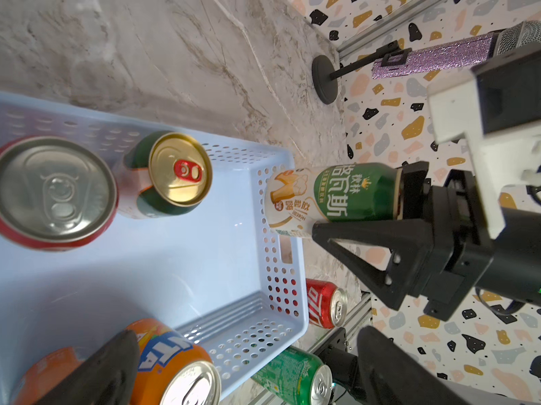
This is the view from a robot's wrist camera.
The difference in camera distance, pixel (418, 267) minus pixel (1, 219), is 5 cm.
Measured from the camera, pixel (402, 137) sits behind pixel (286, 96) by 21 cm.
